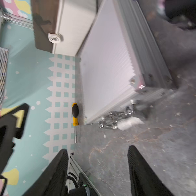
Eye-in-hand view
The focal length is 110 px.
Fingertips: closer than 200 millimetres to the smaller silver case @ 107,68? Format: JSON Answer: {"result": true}
